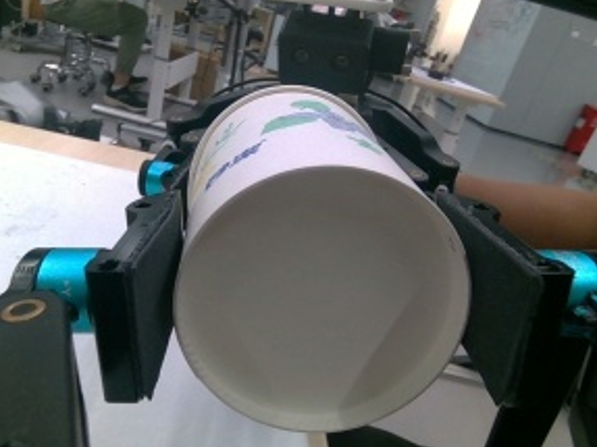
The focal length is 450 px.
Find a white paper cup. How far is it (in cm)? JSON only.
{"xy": [323, 287], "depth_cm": 8.3}
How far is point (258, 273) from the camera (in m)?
0.082
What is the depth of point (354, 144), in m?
0.088
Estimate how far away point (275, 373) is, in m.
0.087
